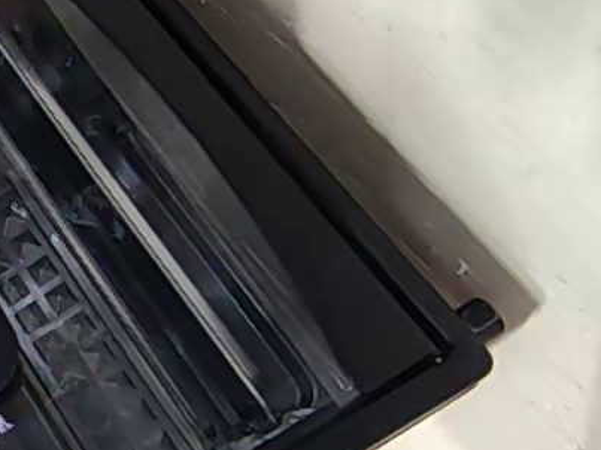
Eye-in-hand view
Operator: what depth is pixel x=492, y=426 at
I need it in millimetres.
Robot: 418
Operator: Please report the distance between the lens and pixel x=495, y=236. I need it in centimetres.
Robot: 32.5
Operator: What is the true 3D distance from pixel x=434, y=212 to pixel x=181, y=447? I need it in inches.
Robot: 5.6
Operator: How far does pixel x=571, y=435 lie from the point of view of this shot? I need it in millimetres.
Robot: 365
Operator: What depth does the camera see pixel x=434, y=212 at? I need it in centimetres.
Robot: 35.3
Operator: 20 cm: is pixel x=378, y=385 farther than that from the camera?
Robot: Yep.
